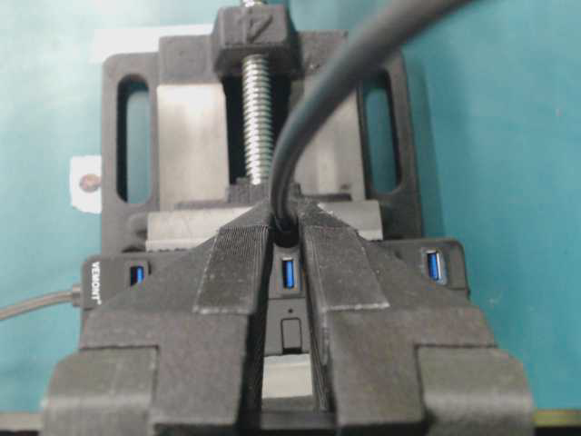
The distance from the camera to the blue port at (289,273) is 24.8 cm.
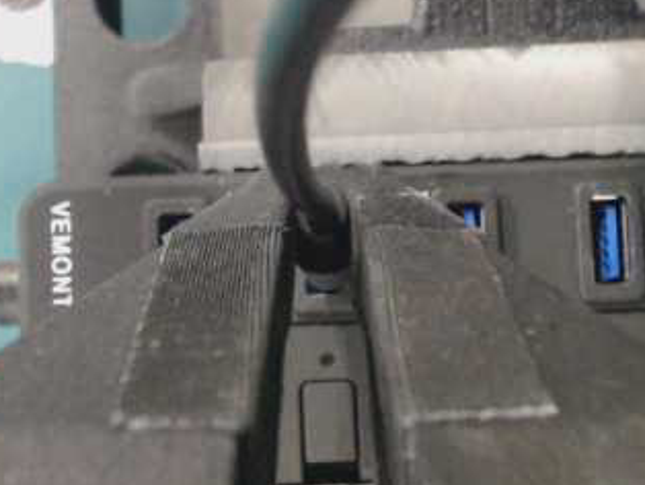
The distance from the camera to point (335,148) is 19.6 cm.
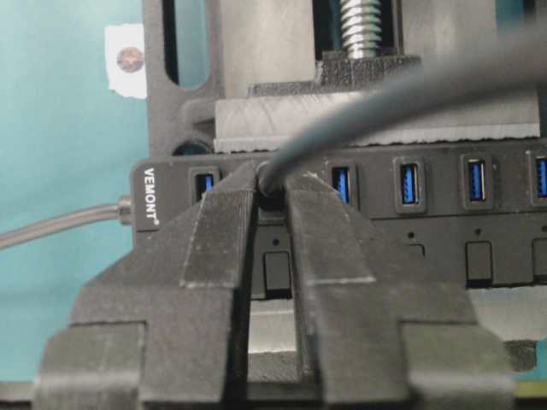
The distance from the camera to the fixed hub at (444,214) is 17.0 cm.
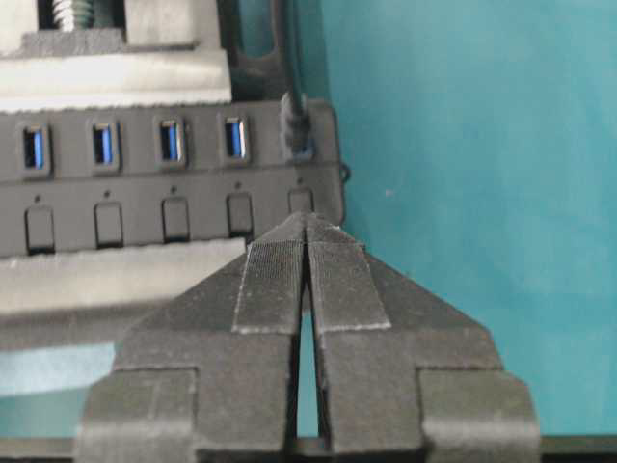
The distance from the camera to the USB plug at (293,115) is 17.2 cm.
